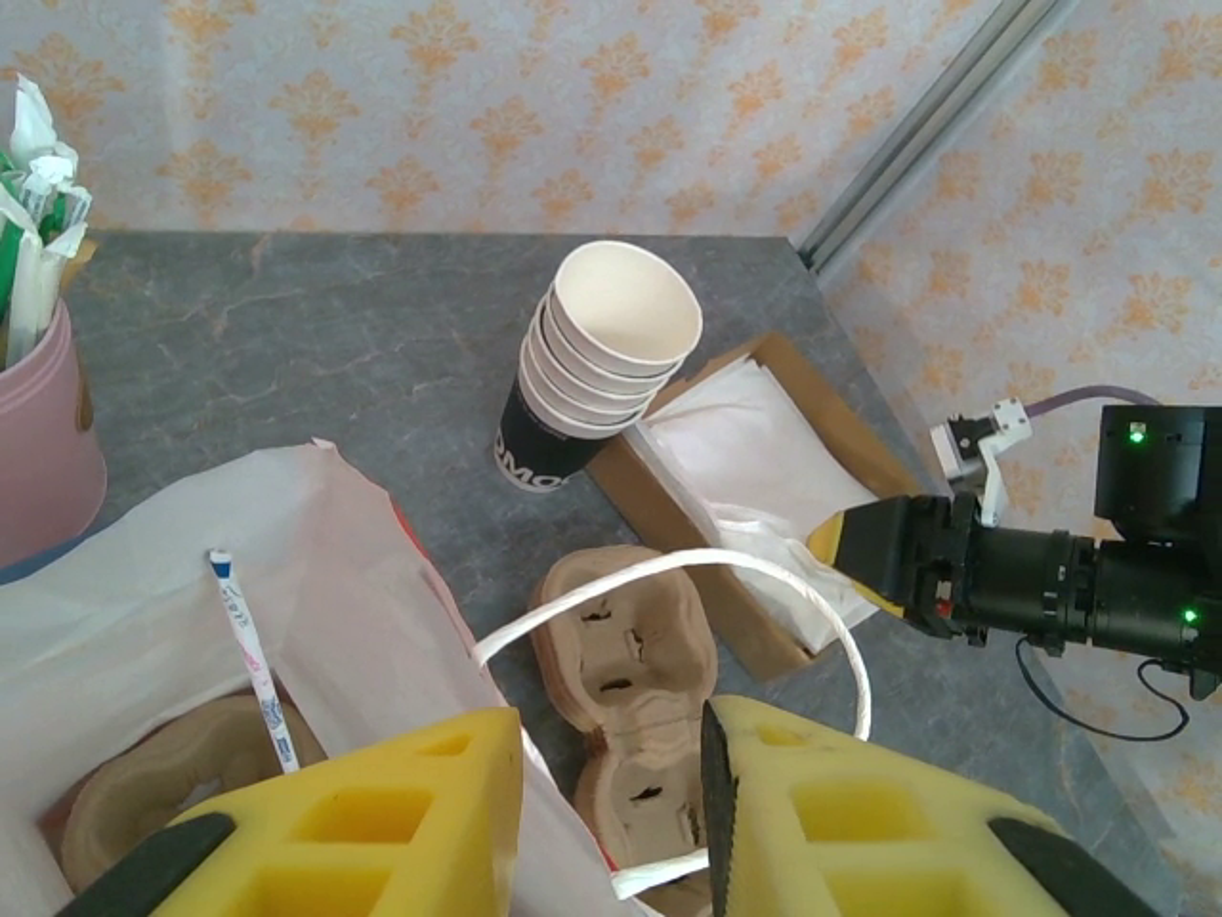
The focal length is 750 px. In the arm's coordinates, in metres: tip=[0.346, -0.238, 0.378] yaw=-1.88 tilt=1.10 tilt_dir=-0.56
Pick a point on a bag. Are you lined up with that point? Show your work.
Bag: at (117, 640)
Where the gripper would land, going straight down: (302, 904)
Gap right in the picture: about -0.083 m
Gap up in the picture: about 0.052 m
Picture right, in the arm's axes = (cos(yaw), sin(yaw)) = (cos(-1.88), sin(-1.88)) = (-0.304, -0.953)
Picture up, in the arm's axes = (-sin(yaw), cos(yaw)) = (0.953, -0.304)
Move = gap right * picture right + gap up * picture up = -0.083 * (-0.304, -0.953) + 0.052 * (0.953, -0.304) = (0.075, 0.063) m
New position = tip + move = (0.346, -0.238) + (0.075, 0.063) = (0.421, -0.175) m
Length of the move = sqrt(0.075^2 + 0.063^2) = 0.098 m
Lined up (within 0.02 m)? 0.098 >= 0.02, so no
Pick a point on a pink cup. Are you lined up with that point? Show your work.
Pink cup: at (52, 467)
Where the gripper would land, going straight down: (302, 904)
Gap right in the picture: about -0.158 m
Gap up in the picture: about 0.170 m
Picture right, in the arm's axes = (cos(yaw), sin(yaw)) = (cos(-1.88), sin(-1.88)) = (-0.304, -0.953)
Picture up, in the arm's axes = (-sin(yaw), cos(yaw)) = (0.953, -0.304)
Move = gap right * picture right + gap up * picture up = -0.158 * (-0.304, -0.953) + 0.170 * (0.953, -0.304) = (0.210, 0.099) m
New position = tip + move = (0.346, -0.238) + (0.210, 0.099) = (0.556, -0.139) m
Length of the move = sqrt(0.210^2 + 0.099^2) = 0.232 m
Lined up (within 0.02 m)? 0.232 >= 0.02, so no
